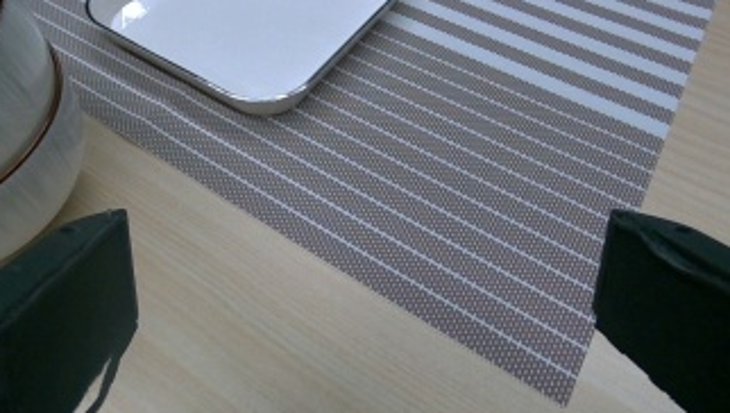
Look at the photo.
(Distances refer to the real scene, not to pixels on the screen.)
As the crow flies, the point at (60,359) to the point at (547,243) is 20.1 cm.
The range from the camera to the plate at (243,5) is 29.6 cm.
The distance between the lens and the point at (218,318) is 19.5 cm.
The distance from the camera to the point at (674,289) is 7.7 cm.
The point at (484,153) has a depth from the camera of 24.9 cm.
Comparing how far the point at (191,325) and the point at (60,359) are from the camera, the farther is the point at (191,325).
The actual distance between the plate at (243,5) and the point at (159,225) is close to 15.7 cm.
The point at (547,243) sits 22.5 cm from the camera.
